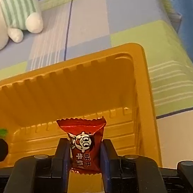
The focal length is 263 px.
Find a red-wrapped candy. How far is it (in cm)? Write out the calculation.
Location: (84, 138)
Edges: (81, 119), (82, 174)
Span in the image = sqrt((82 - 81)^2 + (174 - 119)^2) = 55 px
Physical span ≈ 3.1 cm
Depth = focal length * physical span / span in the image = 263 * 3.1 / 55 = 14.8 cm
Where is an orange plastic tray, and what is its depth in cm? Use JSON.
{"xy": [141, 86], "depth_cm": 22.1}
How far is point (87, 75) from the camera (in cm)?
27.9
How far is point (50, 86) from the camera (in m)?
0.292
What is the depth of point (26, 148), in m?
0.308
